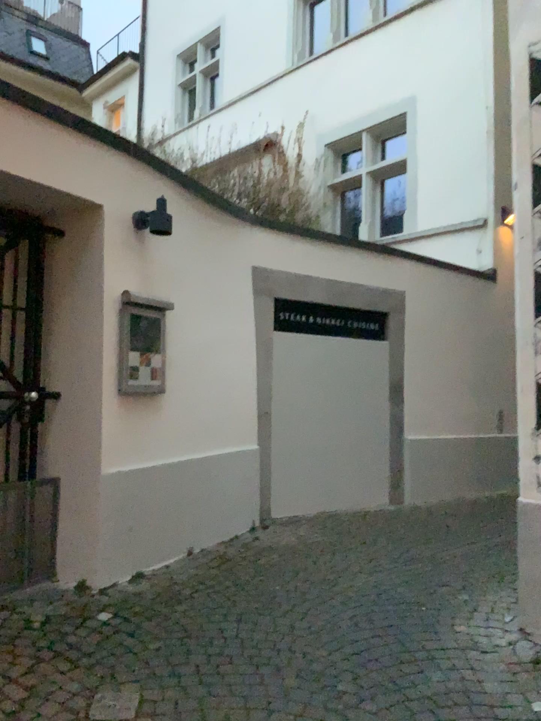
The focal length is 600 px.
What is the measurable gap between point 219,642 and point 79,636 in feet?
2.06

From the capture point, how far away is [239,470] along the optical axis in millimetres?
4602

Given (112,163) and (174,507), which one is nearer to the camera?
(112,163)

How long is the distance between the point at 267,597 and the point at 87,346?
170 centimetres

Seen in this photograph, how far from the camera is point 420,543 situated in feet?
14.3

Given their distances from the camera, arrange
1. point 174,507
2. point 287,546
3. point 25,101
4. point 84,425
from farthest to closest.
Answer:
point 287,546 → point 174,507 → point 84,425 → point 25,101

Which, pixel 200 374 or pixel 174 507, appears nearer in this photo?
pixel 174 507

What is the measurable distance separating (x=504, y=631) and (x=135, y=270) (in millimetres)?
2734

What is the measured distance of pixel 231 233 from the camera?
468 cm

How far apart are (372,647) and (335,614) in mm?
371

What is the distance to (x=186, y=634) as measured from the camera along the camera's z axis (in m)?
2.79

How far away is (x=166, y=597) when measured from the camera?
3.18 m

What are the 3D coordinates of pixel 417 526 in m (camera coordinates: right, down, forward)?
(1.21, 1.42, 4.93)

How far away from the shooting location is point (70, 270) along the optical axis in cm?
348

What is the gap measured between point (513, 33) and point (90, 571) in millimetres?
3564

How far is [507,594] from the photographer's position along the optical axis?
10.9 ft

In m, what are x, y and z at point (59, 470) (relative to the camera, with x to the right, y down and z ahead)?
(-1.19, 0.67, 3.42)

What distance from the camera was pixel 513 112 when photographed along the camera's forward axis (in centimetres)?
303

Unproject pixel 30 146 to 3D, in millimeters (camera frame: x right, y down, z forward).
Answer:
(-1184, -1025, 2996)

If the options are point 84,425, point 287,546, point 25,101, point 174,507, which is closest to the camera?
point 25,101

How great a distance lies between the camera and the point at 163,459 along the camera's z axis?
148 inches

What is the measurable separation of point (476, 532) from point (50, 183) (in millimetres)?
3880

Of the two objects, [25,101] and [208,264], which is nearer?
[25,101]
